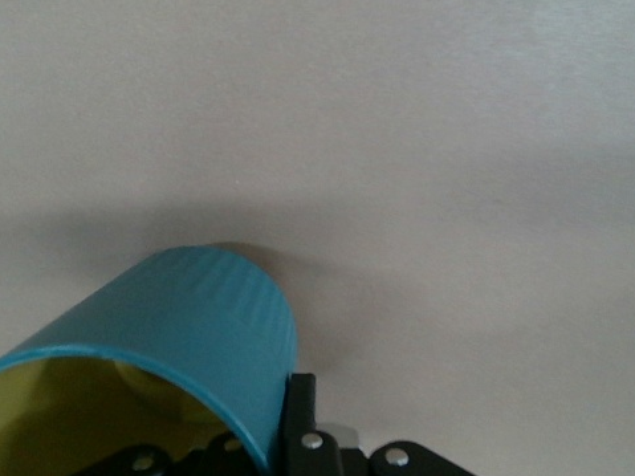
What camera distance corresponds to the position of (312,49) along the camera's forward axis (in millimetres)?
188

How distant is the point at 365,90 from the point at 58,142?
0.123m

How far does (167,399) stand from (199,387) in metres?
0.108

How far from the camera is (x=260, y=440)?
11.7cm

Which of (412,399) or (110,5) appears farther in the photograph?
(412,399)

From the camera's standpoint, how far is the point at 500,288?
0.662 feet

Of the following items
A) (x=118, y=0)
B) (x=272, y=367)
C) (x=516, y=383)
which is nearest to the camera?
(x=272, y=367)

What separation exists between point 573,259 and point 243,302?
127mm

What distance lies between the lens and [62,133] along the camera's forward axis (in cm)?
20.2

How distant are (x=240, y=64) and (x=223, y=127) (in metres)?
0.025

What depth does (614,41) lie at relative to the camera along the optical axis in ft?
0.586

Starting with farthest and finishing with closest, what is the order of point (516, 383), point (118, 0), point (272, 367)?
1. point (516, 383)
2. point (118, 0)
3. point (272, 367)

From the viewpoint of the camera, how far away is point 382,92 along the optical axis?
18.9 centimetres

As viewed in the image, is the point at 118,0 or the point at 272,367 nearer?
the point at 272,367

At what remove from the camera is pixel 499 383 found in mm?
210

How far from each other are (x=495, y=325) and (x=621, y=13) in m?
0.123

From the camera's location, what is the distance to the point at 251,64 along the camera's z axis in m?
0.191

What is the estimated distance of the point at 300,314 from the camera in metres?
0.211

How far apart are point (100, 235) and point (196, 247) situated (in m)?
0.042

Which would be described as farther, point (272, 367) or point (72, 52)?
point (72, 52)

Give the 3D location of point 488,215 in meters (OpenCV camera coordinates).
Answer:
(0.065, -0.009, 0.196)

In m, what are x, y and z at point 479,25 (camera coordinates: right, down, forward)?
(0.059, -0.077, 0.182)

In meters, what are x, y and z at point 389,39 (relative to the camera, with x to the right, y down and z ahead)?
(0.026, -0.073, 0.185)
